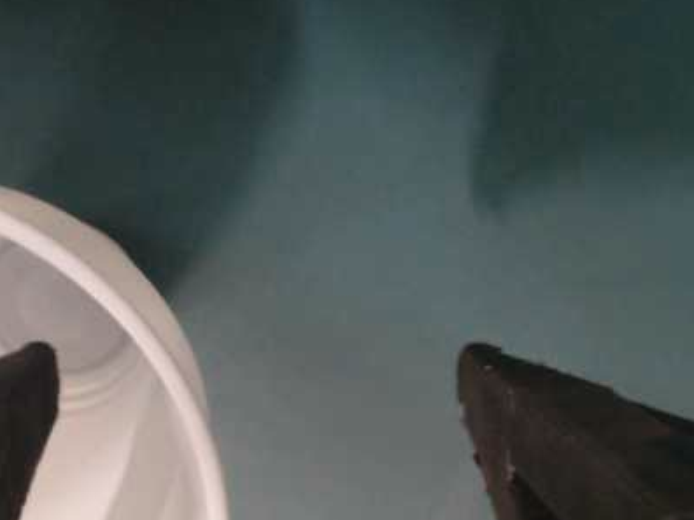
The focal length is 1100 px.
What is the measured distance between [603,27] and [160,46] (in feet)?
0.244

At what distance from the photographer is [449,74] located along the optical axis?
0.628 ft

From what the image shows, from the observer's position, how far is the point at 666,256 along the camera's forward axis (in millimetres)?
201

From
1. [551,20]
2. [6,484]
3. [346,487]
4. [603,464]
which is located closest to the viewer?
[603,464]

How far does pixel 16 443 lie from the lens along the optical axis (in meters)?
0.111

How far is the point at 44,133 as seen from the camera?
0.194 meters

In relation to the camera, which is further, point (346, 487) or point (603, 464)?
point (346, 487)

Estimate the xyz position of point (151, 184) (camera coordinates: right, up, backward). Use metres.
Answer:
(-0.035, 0.013, -0.197)

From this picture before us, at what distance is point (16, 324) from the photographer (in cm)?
20.3

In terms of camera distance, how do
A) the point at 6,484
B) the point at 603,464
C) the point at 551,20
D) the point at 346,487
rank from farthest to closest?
the point at 346,487, the point at 551,20, the point at 6,484, the point at 603,464

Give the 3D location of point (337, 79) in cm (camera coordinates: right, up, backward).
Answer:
(-0.2, 3.1, -19.1)

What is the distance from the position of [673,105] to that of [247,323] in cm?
8.4

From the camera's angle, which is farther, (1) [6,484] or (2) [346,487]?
(2) [346,487]

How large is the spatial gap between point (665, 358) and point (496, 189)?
0.046 m

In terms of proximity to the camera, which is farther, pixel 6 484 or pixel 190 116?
pixel 190 116

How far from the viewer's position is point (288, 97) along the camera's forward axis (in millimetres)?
192

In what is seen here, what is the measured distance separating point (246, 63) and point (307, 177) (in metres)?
0.022

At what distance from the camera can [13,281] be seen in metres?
0.201

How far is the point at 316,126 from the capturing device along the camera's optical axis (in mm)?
194

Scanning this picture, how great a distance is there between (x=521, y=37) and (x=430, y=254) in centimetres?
4.0

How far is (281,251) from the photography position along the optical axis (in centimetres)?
20.0

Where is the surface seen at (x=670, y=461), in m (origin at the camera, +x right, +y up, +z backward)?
(0.024, -0.015, -0.081)

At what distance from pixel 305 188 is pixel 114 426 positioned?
0.059 meters
